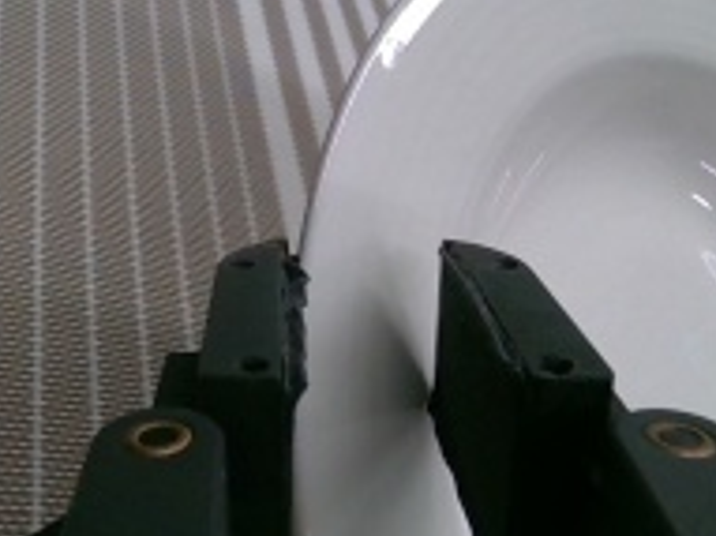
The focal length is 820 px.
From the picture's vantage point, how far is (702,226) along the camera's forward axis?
0.614 feet

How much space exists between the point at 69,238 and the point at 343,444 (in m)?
0.12

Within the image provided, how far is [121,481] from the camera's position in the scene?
2.51 inches

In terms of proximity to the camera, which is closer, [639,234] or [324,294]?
[324,294]

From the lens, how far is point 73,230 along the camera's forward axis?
0.20m

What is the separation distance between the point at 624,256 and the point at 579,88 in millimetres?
37

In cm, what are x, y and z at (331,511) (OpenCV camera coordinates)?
(-0.3, 2.8, 9.3)

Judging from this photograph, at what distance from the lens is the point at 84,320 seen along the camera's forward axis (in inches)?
7.29

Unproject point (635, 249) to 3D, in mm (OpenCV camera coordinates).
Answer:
(59, -4, 178)

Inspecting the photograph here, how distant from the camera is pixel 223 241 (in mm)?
228

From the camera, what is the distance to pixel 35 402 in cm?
16.6

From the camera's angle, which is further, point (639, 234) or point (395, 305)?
point (639, 234)

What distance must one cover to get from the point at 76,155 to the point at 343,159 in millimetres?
125

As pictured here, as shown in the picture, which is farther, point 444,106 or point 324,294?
point 444,106

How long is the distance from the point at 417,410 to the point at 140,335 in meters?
0.10

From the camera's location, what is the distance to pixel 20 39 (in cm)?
22.4

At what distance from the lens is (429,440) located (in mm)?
108
